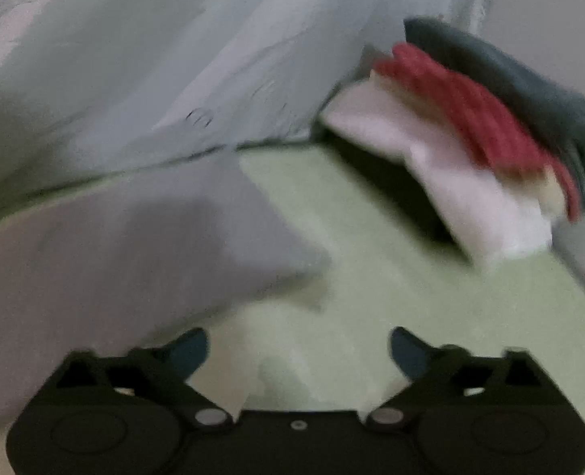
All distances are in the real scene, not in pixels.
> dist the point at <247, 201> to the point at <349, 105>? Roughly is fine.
Around 0.19 meters.
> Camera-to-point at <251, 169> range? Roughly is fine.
Around 0.37 meters.
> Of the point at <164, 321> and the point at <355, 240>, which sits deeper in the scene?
The point at <355, 240>.
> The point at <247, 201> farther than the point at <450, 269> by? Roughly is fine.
Around 0.05 meters.
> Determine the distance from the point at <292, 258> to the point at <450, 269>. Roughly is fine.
Around 0.16 meters.
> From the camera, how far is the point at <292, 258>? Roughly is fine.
Around 0.26 meters.
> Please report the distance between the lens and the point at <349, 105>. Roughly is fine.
Around 0.37 meters.
